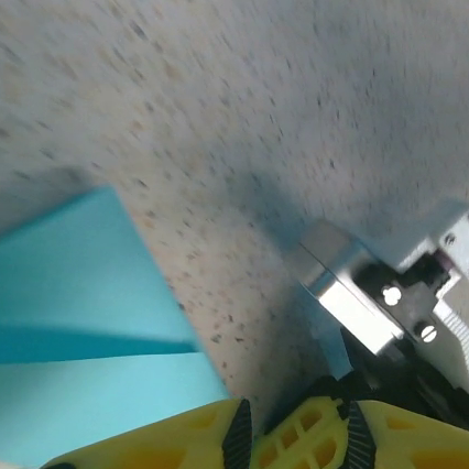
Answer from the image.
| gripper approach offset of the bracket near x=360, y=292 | 48 mm. |
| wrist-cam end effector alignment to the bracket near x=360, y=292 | Right by 19 mm / up by 4 mm. |
